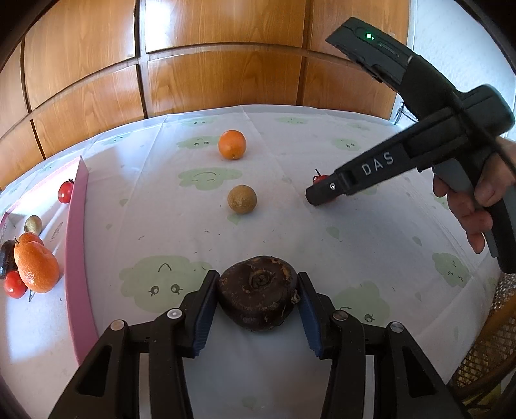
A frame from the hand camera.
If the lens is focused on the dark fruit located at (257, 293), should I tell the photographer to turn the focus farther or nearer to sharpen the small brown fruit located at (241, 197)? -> farther
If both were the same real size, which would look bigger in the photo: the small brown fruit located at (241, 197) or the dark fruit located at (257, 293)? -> the dark fruit
